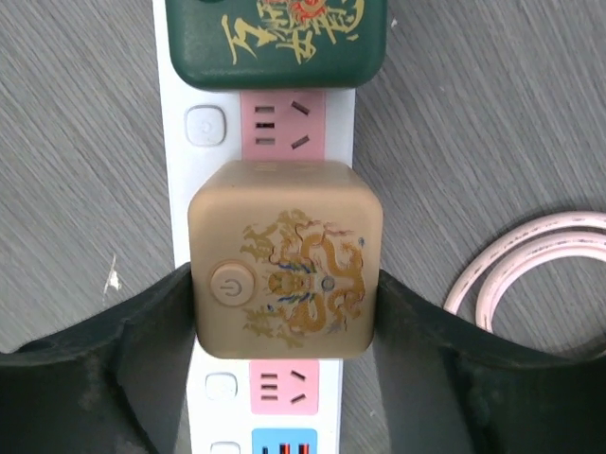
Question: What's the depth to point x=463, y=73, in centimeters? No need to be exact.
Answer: 19 centimeters.

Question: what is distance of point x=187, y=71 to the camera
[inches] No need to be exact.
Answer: Maybe 4 inches.

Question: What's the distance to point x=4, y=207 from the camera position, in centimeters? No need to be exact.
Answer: It's roughly 20 centimeters from the lens.

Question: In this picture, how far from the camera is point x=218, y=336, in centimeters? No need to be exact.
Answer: 13 centimeters from the camera.

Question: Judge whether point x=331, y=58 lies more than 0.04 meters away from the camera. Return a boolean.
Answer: true

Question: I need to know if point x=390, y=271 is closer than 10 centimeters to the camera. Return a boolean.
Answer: false

